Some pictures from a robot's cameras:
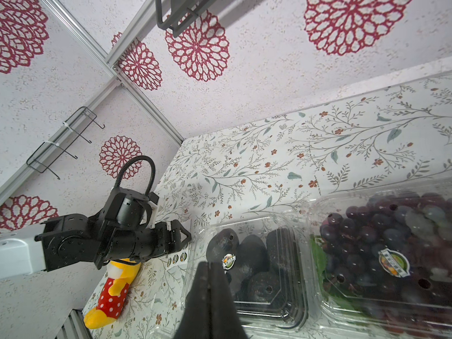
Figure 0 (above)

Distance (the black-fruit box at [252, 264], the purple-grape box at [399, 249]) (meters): 0.173
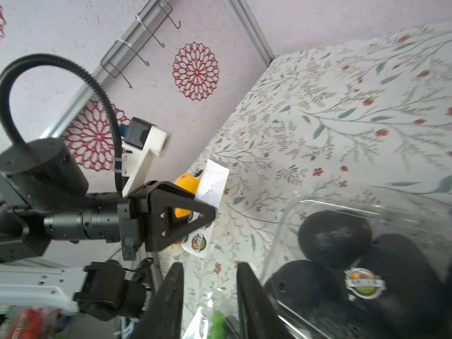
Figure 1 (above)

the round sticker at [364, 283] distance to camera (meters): 0.168
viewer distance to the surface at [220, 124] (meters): 0.757
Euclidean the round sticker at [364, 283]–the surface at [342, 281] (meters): 0.016
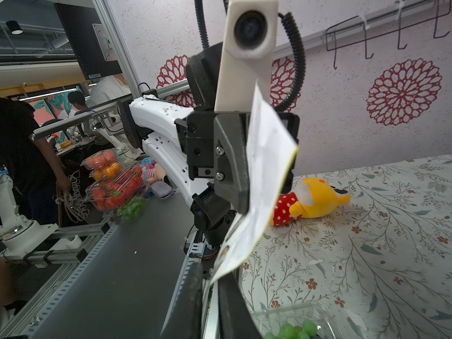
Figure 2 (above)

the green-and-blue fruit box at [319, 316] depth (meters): 0.325
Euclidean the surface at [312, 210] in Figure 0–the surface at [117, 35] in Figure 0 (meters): 0.775
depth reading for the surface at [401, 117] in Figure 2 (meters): 0.619
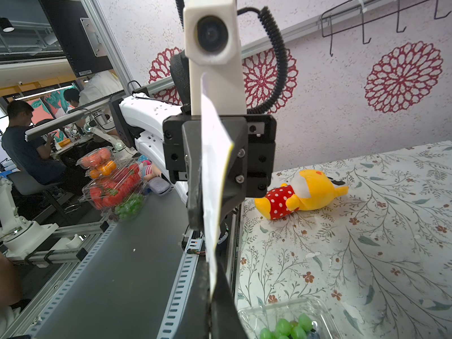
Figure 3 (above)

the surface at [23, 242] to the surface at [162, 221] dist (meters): 0.564
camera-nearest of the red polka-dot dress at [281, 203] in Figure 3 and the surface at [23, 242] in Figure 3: red polka-dot dress at [281, 203] in Figure 3
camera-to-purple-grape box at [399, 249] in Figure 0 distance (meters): 0.217
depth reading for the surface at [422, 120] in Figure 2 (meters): 0.614
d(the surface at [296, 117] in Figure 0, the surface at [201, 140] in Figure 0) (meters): 0.392
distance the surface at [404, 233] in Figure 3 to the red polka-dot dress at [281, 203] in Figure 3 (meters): 0.223
